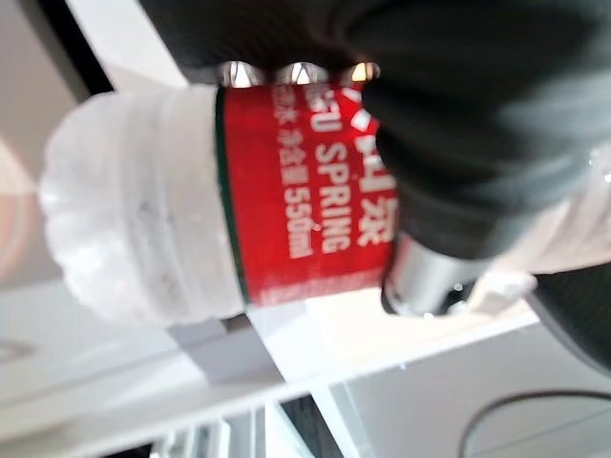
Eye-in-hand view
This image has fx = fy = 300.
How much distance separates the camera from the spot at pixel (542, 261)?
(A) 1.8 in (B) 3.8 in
(B) 3.8 in
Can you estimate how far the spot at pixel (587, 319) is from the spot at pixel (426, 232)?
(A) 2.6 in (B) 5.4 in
(B) 5.4 in
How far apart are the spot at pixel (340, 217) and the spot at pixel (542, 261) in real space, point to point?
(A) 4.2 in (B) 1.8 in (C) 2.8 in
(C) 2.8 in
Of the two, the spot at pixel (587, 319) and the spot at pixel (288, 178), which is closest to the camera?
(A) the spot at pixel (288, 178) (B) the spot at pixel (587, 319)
(A) the spot at pixel (288, 178)
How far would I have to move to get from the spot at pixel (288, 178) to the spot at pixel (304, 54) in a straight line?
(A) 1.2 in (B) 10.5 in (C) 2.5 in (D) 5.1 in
(A) 1.2 in
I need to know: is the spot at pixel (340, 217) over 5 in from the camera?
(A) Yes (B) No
(B) No
